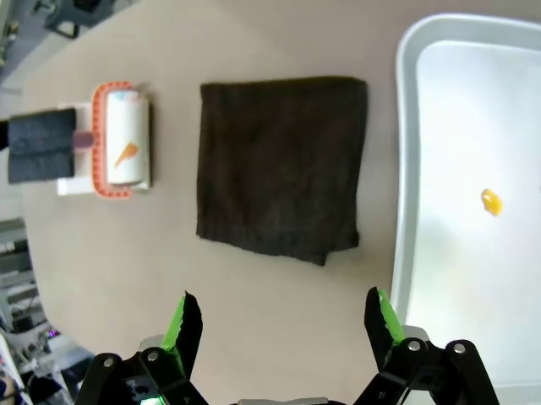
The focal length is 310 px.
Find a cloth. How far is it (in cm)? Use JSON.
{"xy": [279, 164], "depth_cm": 28.2}
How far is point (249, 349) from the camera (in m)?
0.33
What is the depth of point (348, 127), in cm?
25.2
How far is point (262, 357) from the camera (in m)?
0.33
